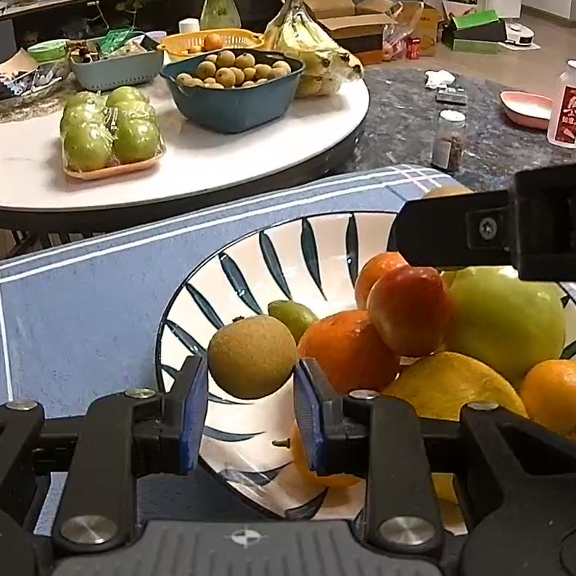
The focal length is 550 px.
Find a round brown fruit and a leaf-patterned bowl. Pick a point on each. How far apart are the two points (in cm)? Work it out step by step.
Round brown fruit: at (252, 358), depth ≈ 14.5 cm
Leaf-patterned bowl: at (247, 260), depth ≈ 25.7 cm
Offset across the image ≈ 2.3 cm
Depth offset = 25.7 - 14.5 = 11.2 cm
Total distance = sqrt(offset across the image^2 + depth offset^2) = sqrt(2.3^2 + 11.2^2) = 11.4 cm
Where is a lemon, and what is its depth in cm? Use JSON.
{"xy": [453, 387], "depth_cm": 15.9}
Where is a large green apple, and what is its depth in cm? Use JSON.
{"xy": [508, 325], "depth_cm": 17.8}
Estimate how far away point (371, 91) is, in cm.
111.5
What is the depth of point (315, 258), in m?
0.271
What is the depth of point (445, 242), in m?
0.122
